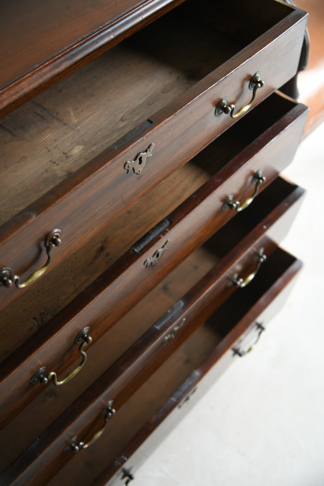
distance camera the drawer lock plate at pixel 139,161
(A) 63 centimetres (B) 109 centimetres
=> (B) 109 centimetres
